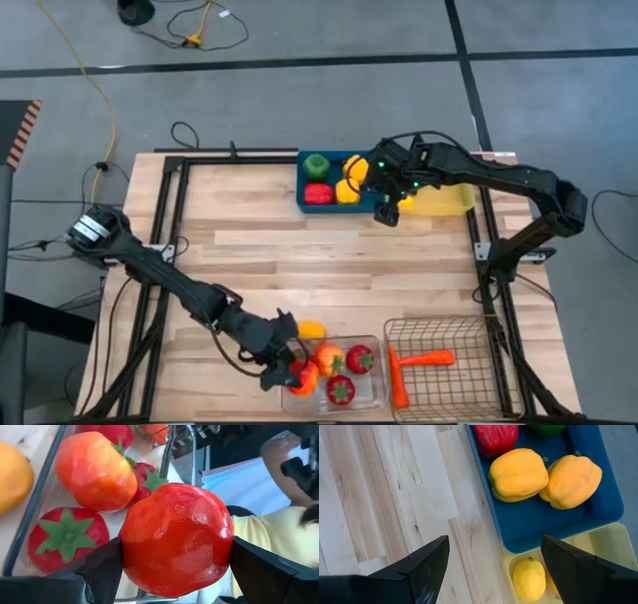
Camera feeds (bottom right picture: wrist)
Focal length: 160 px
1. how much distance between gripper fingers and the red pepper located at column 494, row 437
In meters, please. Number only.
0.173
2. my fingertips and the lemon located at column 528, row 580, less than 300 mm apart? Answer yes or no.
yes
